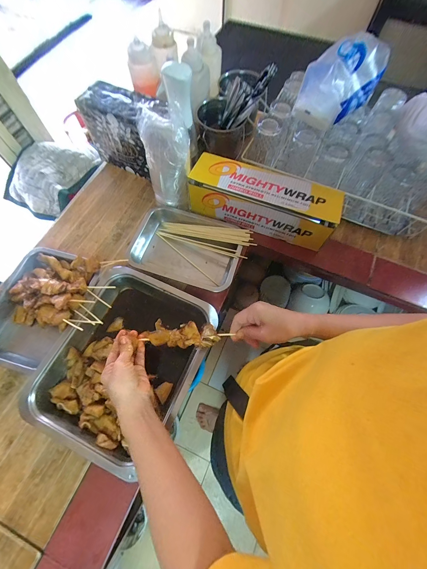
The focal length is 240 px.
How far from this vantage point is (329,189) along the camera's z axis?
0.580 meters

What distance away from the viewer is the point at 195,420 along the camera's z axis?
3.876ft

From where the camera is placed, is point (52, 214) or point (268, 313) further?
point (52, 214)

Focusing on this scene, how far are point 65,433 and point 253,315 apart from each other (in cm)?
38.8

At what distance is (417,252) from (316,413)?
0.635m

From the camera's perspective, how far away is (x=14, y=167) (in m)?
1.058

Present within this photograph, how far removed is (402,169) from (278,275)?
0.711 meters

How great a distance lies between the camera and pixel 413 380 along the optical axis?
19.1 cm

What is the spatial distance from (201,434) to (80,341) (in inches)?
35.60

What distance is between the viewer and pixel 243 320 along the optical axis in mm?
414

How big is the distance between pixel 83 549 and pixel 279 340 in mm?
481

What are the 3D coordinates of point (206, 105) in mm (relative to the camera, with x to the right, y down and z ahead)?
(-19, -485, 647)

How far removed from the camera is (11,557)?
39.1cm

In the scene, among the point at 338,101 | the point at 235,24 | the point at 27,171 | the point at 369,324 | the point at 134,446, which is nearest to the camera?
the point at 134,446

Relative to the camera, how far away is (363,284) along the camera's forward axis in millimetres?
590

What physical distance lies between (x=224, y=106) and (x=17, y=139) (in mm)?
1039

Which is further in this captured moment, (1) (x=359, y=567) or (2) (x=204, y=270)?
(2) (x=204, y=270)

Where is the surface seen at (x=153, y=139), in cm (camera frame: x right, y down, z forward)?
(-11.9, -28.9, 47.7)

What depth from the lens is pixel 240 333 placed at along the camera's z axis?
0.423m

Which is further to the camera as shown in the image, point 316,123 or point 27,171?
point 27,171

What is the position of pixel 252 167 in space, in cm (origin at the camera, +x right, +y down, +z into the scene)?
(9.7, -29.0, 59.0)

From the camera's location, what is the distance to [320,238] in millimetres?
568

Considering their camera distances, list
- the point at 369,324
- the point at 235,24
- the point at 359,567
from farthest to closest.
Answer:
the point at 235,24
the point at 369,324
the point at 359,567
